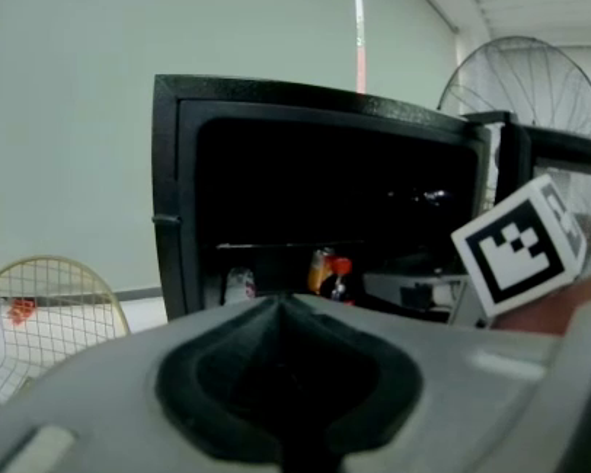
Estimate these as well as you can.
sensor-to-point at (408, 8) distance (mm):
953
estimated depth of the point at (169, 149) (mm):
135
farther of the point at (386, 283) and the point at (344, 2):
point at (344, 2)
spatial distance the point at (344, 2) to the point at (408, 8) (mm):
751
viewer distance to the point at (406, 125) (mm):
179
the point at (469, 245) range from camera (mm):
131
